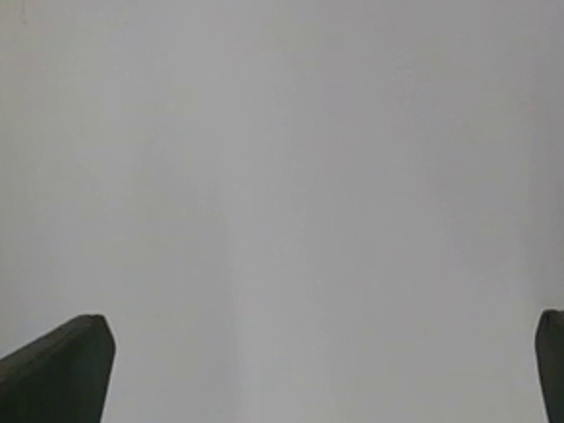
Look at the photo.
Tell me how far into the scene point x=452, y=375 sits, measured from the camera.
around 39.5 centimeters
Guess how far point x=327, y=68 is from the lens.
around 42.2 centimeters
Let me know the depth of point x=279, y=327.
around 37.7 centimeters
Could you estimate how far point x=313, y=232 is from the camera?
around 39.5 centimeters
